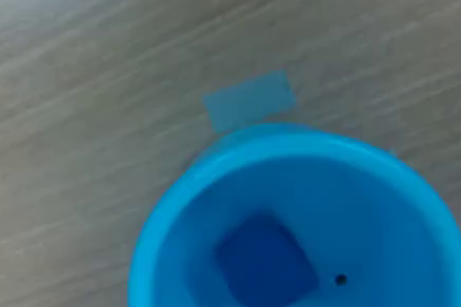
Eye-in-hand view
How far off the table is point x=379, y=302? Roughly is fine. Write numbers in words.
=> thirty millimetres
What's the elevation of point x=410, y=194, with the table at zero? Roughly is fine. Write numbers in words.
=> seventy-one millimetres
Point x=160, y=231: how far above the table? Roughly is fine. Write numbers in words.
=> seventy-two millimetres
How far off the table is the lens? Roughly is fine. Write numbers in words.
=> two hundred fifty-two millimetres
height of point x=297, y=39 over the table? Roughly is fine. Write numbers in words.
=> zero millimetres
